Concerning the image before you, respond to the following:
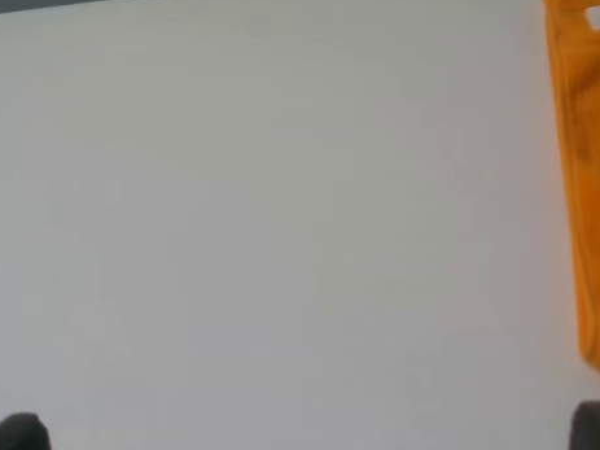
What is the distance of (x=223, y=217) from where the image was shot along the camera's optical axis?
49.8cm

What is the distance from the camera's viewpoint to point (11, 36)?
63.0 cm

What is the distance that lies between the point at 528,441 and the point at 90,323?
0.245 m

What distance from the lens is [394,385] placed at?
1.373 ft

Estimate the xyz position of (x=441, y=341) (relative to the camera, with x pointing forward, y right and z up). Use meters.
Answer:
(0.435, 0.077, -0.064)

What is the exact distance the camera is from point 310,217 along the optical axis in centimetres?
49.6

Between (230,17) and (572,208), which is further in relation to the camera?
(230,17)

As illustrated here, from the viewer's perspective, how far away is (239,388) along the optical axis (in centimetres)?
42.0

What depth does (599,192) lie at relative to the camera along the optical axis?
46.6 cm

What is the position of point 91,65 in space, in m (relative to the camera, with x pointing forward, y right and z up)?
(0.603, -0.160, 0.122)

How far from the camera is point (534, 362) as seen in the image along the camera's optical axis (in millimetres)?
425

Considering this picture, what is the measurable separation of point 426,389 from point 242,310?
0.367ft

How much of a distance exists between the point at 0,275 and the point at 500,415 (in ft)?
0.981

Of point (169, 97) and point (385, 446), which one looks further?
point (169, 97)

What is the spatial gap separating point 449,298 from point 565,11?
0.238 meters

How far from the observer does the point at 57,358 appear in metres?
0.435

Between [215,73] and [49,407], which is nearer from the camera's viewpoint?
[49,407]

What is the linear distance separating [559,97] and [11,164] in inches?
14.37

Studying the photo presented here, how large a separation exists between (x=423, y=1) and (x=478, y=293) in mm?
283

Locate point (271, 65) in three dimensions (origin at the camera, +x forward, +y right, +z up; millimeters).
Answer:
(594, -21, 120)

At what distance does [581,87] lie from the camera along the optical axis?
51.0 cm
